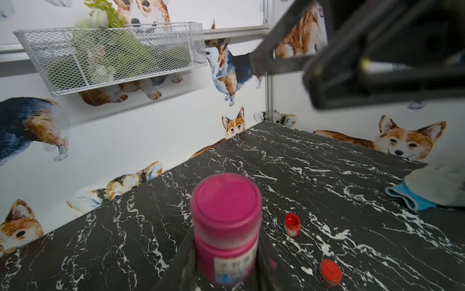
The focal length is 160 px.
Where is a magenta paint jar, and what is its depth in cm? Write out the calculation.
Pixel: (226, 196)
Endpoints: (193, 228), (259, 228)
Span in the image = 259 - 193 = 66 px
Real span ≈ 2.8 cm
Depth = focal length · real span / span in the image = 160 · 2.8 / 66 = 6.8 cm
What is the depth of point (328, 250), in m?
0.321
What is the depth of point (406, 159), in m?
0.502
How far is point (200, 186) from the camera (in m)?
0.079
